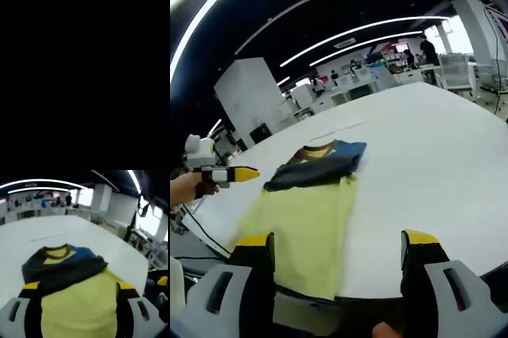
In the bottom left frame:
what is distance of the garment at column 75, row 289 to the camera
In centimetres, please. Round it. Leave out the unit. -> 20
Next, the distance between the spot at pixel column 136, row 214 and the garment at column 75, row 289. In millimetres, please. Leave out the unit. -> 918
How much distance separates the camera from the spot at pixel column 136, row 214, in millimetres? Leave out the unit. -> 602
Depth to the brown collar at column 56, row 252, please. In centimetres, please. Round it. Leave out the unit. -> 31
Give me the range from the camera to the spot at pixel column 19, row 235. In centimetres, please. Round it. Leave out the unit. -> 35
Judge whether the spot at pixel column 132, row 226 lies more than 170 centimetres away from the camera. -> No
